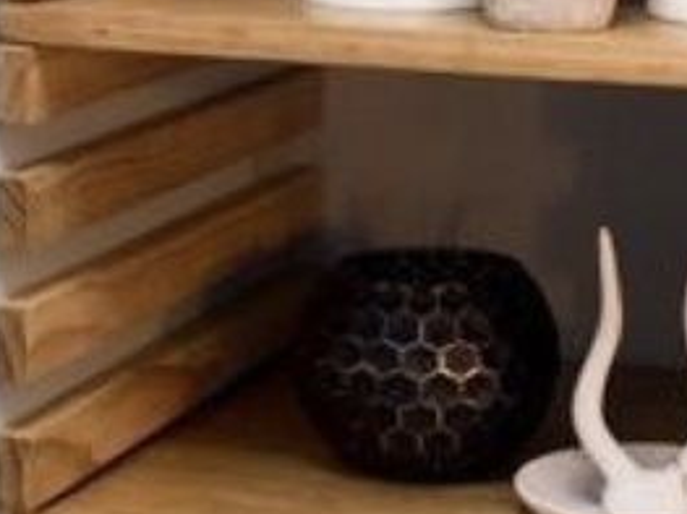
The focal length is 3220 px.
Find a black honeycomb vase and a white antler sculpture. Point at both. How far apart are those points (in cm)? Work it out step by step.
Black honeycomb vase: at (427, 361), depth ≈ 149.5 cm
White antler sculpture: at (651, 465), depth ≈ 149.5 cm
Offset in the image plane ≈ 11.5 cm
Depth offset = 149.5 - 149.5 = 0.0 cm
Distance = sqrt(offset in the image plane^2 + depth offset^2) = sqrt(11.5^2 + 0.0^2) = 11.5 cm
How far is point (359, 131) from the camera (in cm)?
177.1
